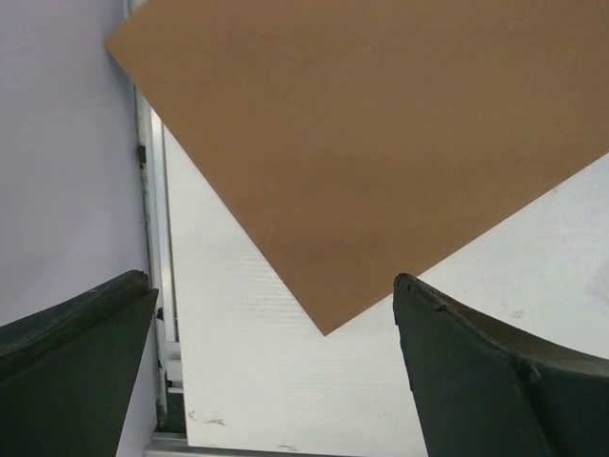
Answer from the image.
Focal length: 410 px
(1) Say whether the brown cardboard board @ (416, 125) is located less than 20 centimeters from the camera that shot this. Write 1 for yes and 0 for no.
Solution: 0
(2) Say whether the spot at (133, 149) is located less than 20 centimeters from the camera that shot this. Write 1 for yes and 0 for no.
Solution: 0
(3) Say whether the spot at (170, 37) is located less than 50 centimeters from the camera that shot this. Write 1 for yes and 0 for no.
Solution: 1
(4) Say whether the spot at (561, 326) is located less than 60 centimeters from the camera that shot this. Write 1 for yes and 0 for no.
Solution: 1
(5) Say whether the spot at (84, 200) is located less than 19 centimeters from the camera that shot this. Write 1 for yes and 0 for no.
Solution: 0
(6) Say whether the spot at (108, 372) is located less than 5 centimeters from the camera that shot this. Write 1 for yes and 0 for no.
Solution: 0
